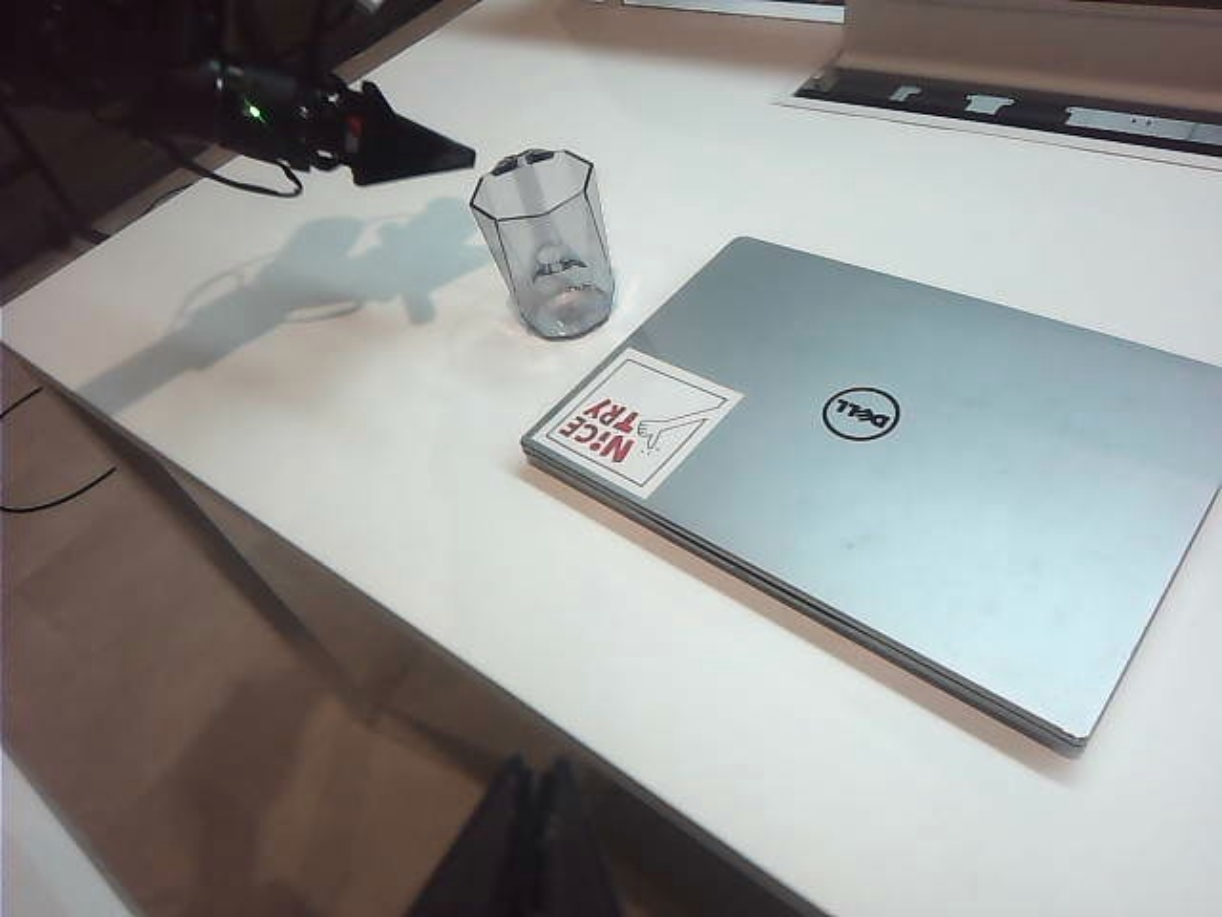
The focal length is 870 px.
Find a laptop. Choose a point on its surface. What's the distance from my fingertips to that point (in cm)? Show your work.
Where the fingertips would meet: pixel (540, 793), depth ≈ 9.6 cm
Laptop: pixel (974, 482), depth ≈ 42.6 cm
Ahead = object depth - fingertip depth = 42.6 - 9.6 = 33.0 cm
Right of the fingertips ≈ 18.1 cm
Down from the fingertips ≈ -2.4 cm
Straight-line distance = sqrt(ahead^2 + right^2 + down^2) = sqrt(33.0^2 + 18.1^2 + (-2.4)^2) = 37.7 cm
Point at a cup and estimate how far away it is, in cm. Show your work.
Location: (537, 209)
Opposite edges: (525, 152), (560, 336)
Span in the image = sqrt((560 - 525)^2 + (336 - 152)^2) = 187 px
Real span ≈ 12.0 cm
Depth = focal length * real span / span in the image = 870 * 12.0 / 187 = 55.8 cm
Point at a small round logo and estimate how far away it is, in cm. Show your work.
Location: (860, 415)
Opposite edges: (821, 414), (898, 414)
Span in the image = 898 - 821 = 77 px
Real span ≈ 4.0 cm
Depth = focal length * real span / span in the image = 870 * 4.0 / 77 = 45.2 cm
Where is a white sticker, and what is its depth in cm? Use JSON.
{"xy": [631, 428], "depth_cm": 50.1}
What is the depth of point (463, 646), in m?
0.445
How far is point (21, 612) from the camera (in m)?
1.675
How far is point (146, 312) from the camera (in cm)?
74.4
